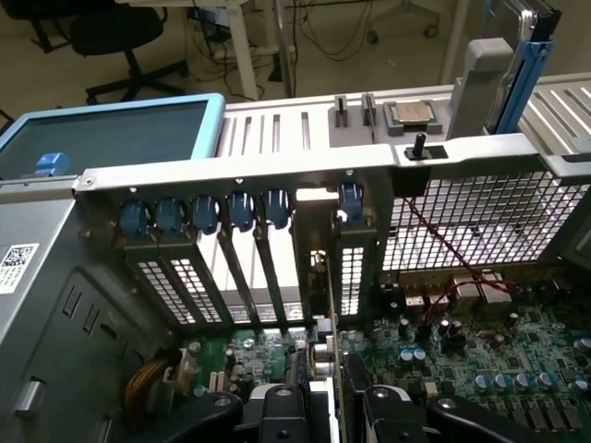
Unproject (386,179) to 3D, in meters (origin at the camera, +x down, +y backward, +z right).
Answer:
(-0.025, -0.194, 0.049)

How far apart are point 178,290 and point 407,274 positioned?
0.530 ft

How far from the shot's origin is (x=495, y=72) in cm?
30.0

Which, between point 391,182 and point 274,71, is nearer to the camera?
point 391,182

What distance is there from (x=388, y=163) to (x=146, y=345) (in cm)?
19.2

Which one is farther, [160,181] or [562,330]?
[562,330]

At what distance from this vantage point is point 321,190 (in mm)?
194

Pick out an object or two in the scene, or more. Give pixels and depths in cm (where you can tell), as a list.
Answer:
- motherboard [481,360]: 25.2 cm
- gpu [333,354]

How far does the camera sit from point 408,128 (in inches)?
17.77

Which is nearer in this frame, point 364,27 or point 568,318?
point 568,318

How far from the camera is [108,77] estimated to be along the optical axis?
2.54 metres

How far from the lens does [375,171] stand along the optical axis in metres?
0.19

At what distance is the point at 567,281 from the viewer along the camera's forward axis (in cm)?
26.1

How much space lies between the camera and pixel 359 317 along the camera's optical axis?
273 millimetres

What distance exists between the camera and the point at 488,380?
24.2 centimetres

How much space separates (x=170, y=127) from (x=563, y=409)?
46.6cm

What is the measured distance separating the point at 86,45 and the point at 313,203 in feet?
7.12

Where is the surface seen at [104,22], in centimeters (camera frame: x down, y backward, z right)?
(-110.8, -195.6, -103.5)
